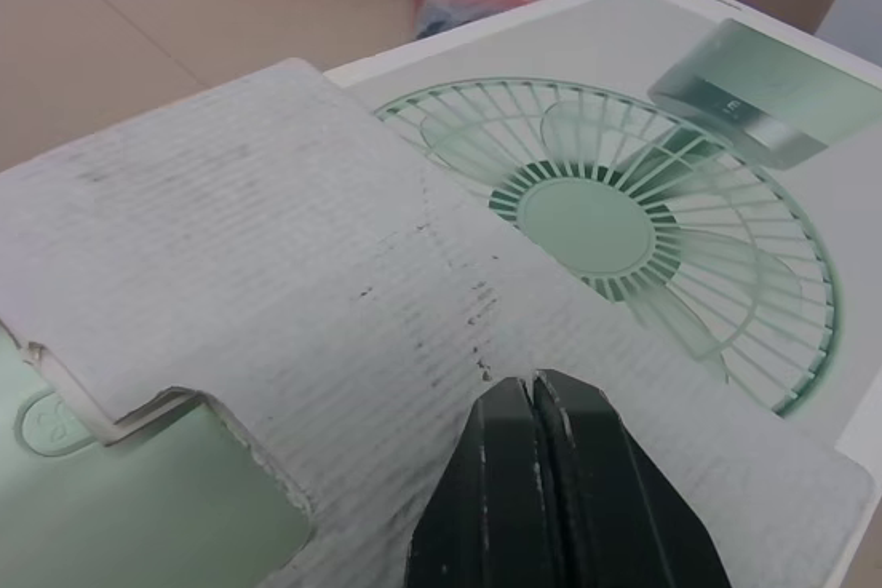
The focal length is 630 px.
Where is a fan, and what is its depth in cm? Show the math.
Position in the image: (686, 235)
Opposite edges: (478, 80), (833, 346)
Size in the image = √((833 - 478)² + (346 - 80)²) = 444 px
True size ≈ 10.7 cm
Depth = focal length · true size / size in the image = 630 · 10.7 / 444 = 15.2 cm
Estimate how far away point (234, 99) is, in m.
0.141
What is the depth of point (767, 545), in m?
0.096
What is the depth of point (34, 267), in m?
0.106
